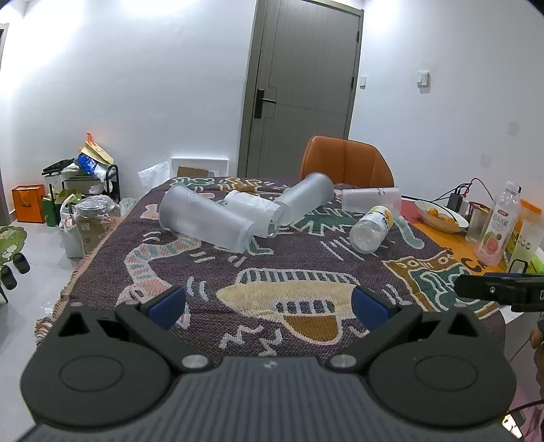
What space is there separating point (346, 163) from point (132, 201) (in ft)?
5.073

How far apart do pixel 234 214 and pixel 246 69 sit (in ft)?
5.548

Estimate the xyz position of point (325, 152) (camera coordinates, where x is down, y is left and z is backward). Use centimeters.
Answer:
(-32.5, -24.2, -104.5)

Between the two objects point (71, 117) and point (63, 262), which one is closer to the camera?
point (63, 262)

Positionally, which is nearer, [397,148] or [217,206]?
[217,206]

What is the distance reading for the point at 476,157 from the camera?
791 mm

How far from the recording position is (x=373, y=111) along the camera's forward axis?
1.592 metres

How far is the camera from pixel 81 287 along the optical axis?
265 mm

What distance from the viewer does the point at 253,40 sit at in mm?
1523

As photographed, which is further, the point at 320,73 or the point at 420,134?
the point at 320,73

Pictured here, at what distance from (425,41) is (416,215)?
3.694 ft

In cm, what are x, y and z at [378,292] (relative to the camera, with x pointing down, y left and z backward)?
(9.8, -16.3, -34.5)

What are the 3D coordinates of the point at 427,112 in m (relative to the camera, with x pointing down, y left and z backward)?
(-0.620, -0.853, -1.064)

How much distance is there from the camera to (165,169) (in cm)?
172.5

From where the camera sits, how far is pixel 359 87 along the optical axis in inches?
68.25

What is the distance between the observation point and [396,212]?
1.959ft

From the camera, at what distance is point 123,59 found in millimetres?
1387

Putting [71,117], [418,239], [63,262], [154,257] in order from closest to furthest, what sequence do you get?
[154,257] < [418,239] < [63,262] < [71,117]

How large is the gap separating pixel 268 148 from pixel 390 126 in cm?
95.1

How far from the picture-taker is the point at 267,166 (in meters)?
2.003

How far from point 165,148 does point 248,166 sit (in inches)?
26.79

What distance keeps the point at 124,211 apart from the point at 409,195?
69.42 inches

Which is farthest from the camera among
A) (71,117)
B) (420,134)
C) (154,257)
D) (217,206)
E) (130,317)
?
(71,117)
